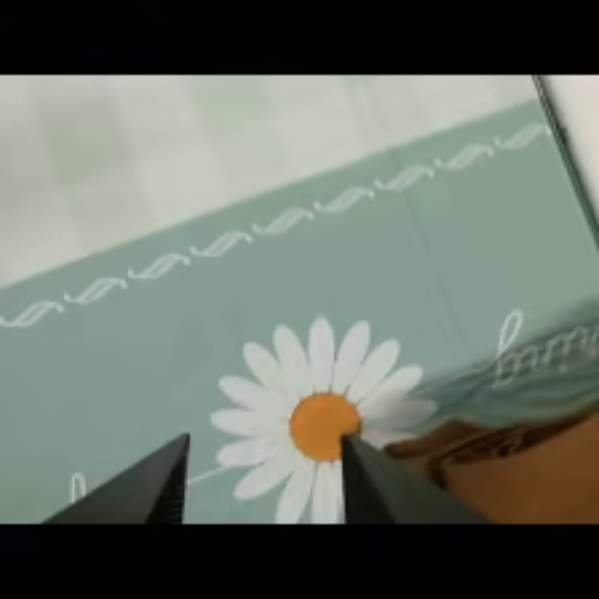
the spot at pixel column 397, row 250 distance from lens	35.1cm
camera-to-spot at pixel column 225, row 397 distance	33.7cm
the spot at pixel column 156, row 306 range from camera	33.9cm
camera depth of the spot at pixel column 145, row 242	34.0cm
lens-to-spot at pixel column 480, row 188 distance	35.6cm
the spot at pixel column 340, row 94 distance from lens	35.0cm
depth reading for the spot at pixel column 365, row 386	34.5cm
